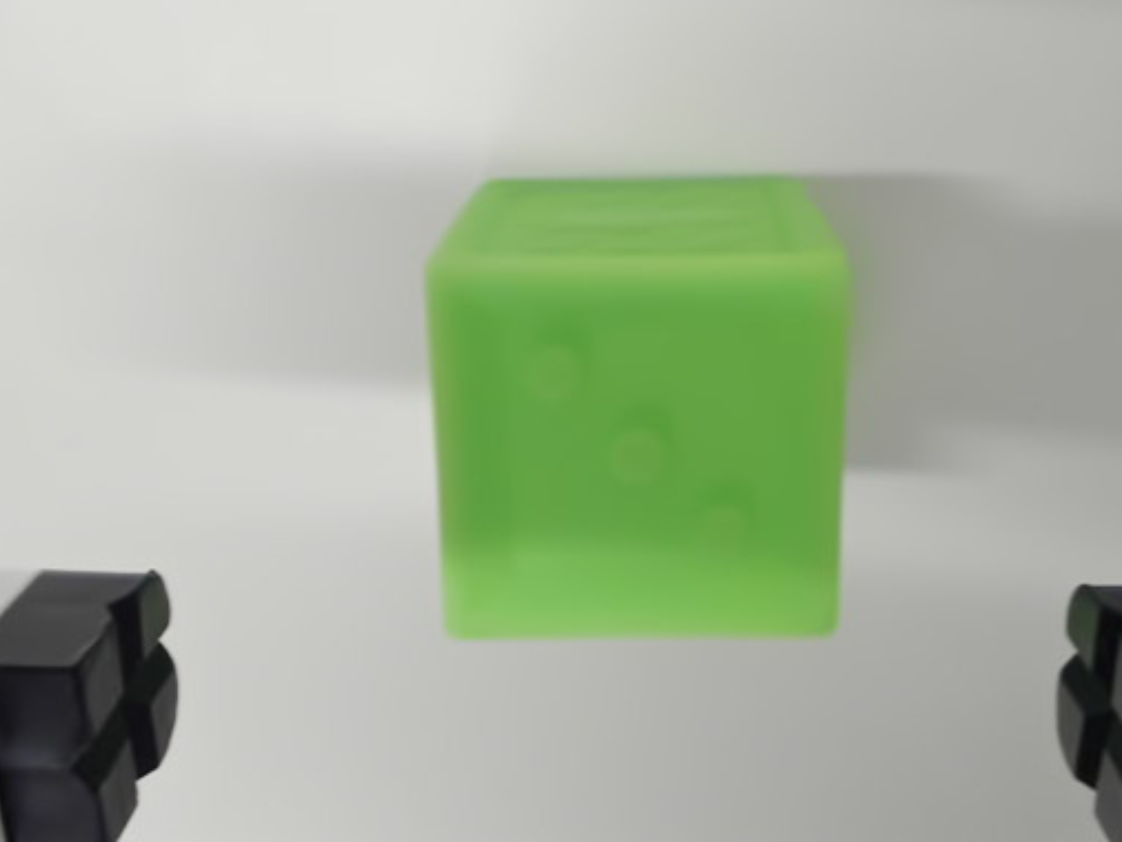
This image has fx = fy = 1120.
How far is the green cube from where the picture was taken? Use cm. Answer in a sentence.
Its depth is about 14.8 centimetres.
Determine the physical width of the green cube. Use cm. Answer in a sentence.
I'd estimate 5.5 centimetres.
